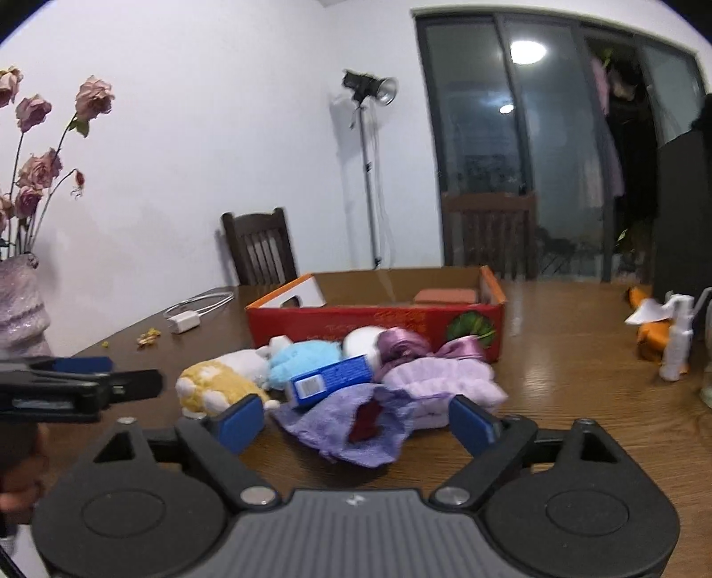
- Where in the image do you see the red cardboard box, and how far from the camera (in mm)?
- <378, 320>, 378 millimetres
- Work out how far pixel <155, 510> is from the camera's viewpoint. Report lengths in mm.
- 45 millimetres
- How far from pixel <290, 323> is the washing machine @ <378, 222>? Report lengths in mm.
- not visible
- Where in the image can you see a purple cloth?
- <356, 423>
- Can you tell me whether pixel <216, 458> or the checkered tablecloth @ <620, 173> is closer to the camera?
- not in view
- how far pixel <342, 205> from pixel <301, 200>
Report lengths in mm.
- 547 millimetres
